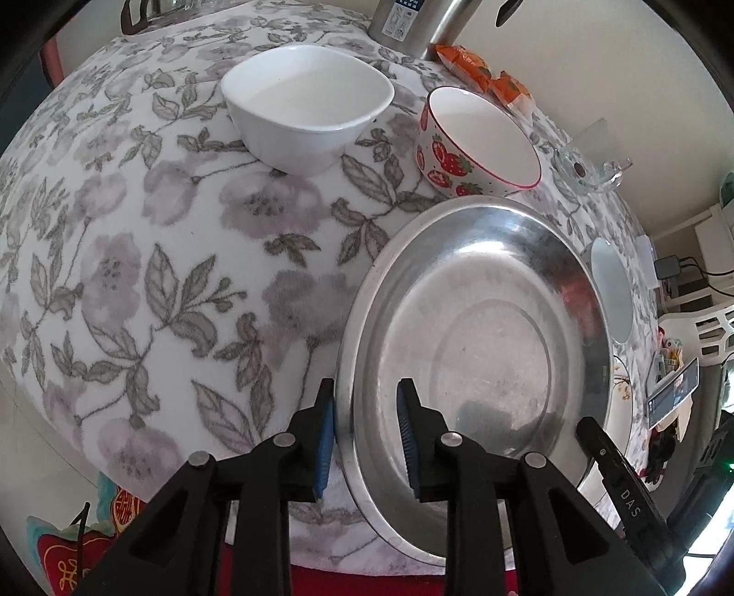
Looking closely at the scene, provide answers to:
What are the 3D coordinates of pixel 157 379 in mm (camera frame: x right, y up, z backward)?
(-129, -40, -137)

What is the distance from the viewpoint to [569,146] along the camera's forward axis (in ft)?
0.91

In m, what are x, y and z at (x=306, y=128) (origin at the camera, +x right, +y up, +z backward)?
(-0.032, 0.101, -0.126)

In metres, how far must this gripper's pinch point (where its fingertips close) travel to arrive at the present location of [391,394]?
0.02

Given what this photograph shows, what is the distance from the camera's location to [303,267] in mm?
176

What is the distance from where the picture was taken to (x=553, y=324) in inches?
7.47

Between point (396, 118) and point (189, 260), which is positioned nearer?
point (189, 260)

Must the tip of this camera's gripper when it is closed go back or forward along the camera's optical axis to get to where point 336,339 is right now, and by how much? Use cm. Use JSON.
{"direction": "forward", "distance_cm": 4.3}

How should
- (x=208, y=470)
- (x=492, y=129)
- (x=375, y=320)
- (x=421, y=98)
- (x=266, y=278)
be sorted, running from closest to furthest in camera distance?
(x=208, y=470) → (x=375, y=320) → (x=266, y=278) → (x=492, y=129) → (x=421, y=98)

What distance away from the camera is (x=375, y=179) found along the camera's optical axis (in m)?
0.20

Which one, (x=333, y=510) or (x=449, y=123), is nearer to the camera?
(x=333, y=510)

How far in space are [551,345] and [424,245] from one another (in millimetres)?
138

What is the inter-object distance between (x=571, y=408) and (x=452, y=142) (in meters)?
0.23

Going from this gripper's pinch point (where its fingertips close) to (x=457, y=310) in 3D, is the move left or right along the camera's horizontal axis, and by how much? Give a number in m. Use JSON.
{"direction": "right", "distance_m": 0.057}

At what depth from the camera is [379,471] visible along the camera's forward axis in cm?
13.0

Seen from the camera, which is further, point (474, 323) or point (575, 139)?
point (575, 139)

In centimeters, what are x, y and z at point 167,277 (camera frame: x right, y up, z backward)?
(-12.9, 2.5, -14.9)

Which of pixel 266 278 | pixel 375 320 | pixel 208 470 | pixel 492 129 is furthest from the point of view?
pixel 492 129

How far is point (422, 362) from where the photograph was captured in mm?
159

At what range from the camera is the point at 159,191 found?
0.15 meters

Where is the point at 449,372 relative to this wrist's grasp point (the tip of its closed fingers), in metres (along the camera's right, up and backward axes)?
(0.051, 0.000, -0.032)

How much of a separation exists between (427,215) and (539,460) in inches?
4.75

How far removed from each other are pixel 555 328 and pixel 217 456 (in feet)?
0.85

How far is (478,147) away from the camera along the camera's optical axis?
233 mm

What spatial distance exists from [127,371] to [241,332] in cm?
8.8

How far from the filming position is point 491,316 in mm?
176

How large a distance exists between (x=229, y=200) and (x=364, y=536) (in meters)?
0.25
